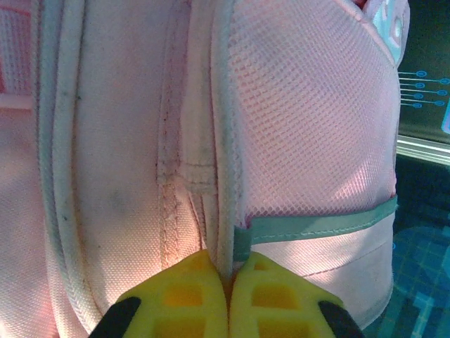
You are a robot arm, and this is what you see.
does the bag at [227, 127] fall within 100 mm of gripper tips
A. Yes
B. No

A.

